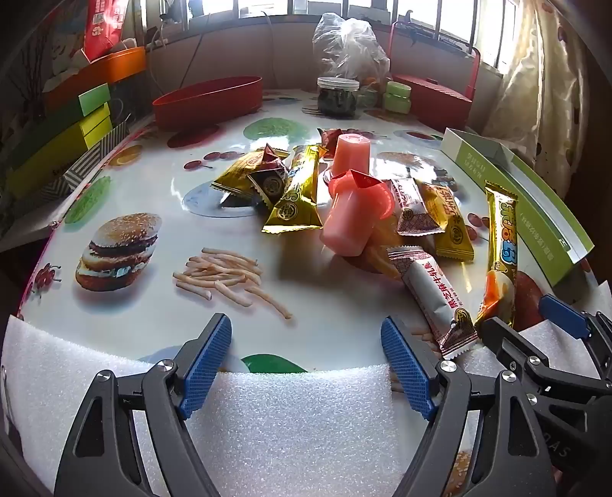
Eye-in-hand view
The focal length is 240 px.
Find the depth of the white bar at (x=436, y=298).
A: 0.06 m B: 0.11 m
B
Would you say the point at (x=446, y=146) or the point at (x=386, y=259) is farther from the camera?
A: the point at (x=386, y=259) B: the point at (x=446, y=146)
B
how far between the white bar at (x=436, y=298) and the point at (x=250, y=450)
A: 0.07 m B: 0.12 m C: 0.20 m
B
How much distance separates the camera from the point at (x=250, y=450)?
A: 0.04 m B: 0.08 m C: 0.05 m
B
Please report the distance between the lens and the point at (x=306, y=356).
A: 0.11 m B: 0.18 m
A
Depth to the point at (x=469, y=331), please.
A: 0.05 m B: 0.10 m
B
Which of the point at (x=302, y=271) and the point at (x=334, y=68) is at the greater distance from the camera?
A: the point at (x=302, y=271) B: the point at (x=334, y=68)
B
